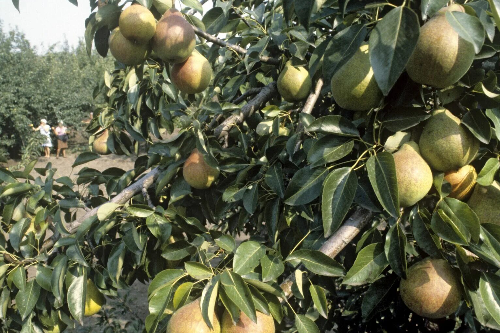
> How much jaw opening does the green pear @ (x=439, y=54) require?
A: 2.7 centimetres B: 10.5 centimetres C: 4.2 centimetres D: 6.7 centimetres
D
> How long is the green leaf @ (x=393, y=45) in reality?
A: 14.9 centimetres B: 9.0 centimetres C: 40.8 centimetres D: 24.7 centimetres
B
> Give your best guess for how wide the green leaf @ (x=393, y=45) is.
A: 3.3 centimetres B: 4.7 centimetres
B
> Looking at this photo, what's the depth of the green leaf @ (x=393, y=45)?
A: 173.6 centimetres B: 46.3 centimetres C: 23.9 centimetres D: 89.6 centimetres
B
